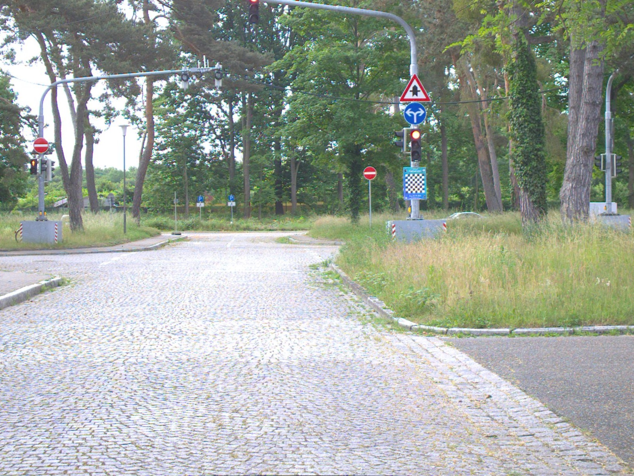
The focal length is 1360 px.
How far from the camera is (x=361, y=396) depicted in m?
11.0

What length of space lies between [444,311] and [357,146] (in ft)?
157

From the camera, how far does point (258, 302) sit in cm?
2184

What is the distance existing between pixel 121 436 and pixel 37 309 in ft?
44.0

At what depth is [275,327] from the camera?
16.9 metres

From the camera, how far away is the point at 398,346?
50.5 feet

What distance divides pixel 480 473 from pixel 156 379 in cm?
446

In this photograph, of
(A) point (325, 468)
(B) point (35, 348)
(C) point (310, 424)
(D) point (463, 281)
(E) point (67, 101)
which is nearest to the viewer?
(A) point (325, 468)

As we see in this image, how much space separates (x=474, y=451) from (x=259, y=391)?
109 inches

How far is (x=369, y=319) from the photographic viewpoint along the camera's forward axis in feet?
63.0

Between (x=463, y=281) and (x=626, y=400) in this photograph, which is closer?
(x=626, y=400)

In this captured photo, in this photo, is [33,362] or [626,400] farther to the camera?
[33,362]

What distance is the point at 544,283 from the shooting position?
2041 centimetres

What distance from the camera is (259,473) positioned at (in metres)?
7.77

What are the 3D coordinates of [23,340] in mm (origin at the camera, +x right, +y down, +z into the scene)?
(-3408, 1183, 15738)

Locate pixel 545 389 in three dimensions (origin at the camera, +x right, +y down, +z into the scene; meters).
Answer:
(1.92, 1.26, 11.48)

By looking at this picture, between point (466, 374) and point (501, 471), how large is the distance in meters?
4.70

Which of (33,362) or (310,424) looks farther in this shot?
(33,362)

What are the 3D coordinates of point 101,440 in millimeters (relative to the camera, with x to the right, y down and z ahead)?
(-1384, 1293, 8698)

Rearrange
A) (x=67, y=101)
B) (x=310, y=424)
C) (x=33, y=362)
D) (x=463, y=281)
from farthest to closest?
(x=67, y=101) → (x=463, y=281) → (x=33, y=362) → (x=310, y=424)

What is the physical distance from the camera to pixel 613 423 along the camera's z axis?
9.57 meters

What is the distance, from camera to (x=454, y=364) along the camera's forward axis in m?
13.7

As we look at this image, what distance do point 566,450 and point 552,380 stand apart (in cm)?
320
